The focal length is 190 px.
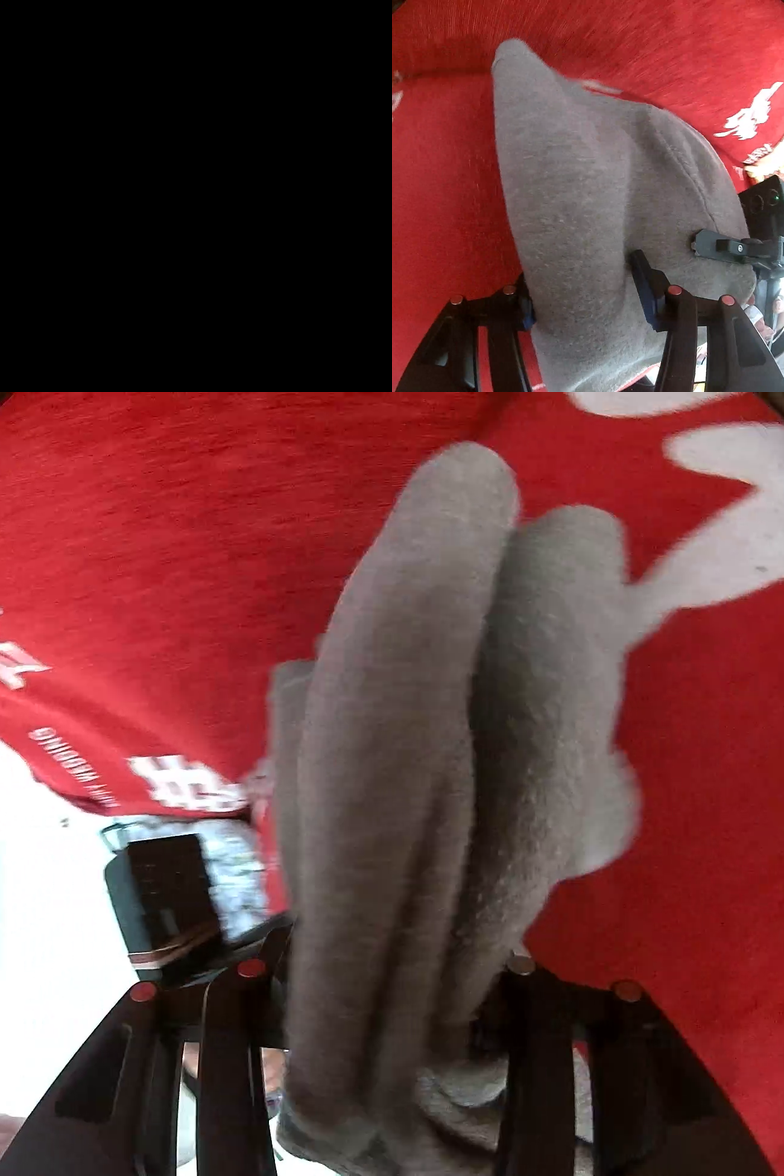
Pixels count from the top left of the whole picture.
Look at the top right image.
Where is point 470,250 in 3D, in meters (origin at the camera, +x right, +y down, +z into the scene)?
(-0.091, 0.040, 0.120)

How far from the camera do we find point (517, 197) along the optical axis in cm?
9.5

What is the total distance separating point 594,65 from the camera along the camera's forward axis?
0.167 metres

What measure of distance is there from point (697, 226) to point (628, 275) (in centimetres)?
7.6

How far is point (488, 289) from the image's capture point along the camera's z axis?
120mm

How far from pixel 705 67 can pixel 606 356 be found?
284 mm

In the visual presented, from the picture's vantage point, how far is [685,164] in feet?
0.490

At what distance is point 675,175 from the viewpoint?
14.8cm

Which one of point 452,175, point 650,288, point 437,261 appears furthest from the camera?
point 452,175

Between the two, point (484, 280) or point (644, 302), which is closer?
point (644, 302)

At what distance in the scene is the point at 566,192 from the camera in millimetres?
98

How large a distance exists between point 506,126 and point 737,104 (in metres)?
0.328

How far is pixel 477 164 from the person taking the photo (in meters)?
0.138

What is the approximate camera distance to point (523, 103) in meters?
0.098

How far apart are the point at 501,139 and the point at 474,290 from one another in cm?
11.4

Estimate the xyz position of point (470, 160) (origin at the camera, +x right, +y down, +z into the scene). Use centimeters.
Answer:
(-10.1, -3.1, 13.7)
